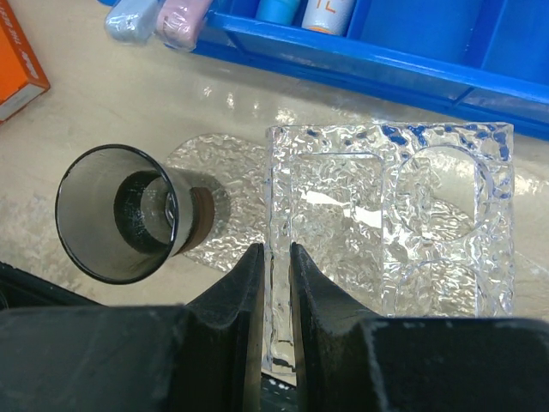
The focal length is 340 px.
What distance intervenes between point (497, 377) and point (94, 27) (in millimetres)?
398

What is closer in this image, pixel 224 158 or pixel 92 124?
pixel 224 158

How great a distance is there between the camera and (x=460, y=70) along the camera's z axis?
17.9cm

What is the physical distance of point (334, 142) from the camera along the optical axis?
14.1 centimetres

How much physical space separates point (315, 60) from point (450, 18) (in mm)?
112

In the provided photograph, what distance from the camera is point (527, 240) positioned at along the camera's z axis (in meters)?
0.253

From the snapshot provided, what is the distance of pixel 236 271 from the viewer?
0.353 feet

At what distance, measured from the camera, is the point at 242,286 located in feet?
0.311

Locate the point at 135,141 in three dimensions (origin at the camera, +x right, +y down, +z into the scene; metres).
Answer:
(-0.137, -0.066, 0.316)

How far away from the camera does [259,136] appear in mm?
291

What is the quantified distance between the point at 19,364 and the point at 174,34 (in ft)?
0.637

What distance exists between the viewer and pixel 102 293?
1.093ft

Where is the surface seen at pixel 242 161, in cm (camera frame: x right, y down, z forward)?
(-3.4, -4.3, 29.5)

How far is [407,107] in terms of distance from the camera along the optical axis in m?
0.265

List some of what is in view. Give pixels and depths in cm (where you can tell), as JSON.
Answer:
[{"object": "clear bumpy plastic tray", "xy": [343, 223]}, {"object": "dark cup", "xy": [121, 215], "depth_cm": 24.7}]

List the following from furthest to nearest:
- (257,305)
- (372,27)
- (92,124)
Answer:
(92,124) → (372,27) → (257,305)

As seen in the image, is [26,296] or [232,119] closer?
[232,119]

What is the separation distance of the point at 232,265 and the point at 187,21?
193 millimetres
